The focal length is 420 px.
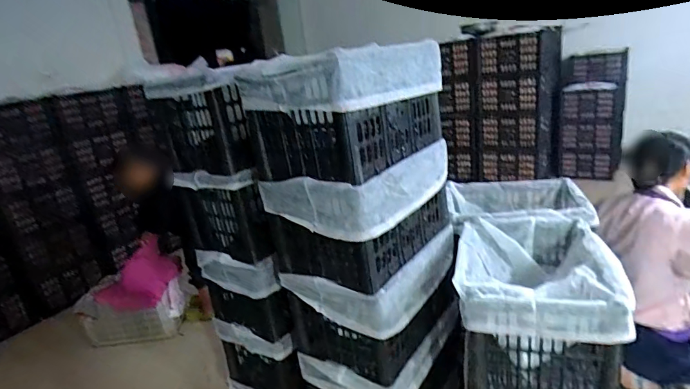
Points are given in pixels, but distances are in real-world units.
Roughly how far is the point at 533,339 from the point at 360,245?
0.45m

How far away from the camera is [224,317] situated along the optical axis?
150.6 centimetres

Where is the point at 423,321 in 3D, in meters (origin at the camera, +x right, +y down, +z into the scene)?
(0.234, 0.376, 1.239)

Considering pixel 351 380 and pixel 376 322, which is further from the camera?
pixel 351 380

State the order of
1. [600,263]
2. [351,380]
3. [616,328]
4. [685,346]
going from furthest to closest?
[685,346] → [351,380] → [600,263] → [616,328]

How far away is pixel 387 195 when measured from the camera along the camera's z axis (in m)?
0.99

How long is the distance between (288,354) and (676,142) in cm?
143.7

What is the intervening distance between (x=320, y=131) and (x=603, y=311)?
0.72 metres

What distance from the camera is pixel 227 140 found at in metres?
1.14

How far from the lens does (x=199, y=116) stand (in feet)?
3.88

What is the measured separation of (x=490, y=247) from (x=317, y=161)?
0.65 meters

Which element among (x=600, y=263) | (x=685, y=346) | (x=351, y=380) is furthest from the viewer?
(x=685, y=346)

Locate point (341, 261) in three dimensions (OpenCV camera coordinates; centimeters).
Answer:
(-0.9, 16.8, 104.9)

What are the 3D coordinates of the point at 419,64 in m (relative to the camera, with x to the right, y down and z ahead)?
(0.196, -0.340, 1.088)

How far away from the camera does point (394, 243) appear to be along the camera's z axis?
3.554ft

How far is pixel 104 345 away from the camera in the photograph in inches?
88.86

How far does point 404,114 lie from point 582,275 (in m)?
0.57

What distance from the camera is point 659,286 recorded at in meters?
1.35

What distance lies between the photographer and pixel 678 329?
4.524 ft

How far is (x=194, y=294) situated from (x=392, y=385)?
1.75 meters

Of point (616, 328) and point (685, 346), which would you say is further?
point (685, 346)

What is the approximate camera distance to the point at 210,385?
5.952ft

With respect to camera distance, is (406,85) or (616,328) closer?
(616,328)
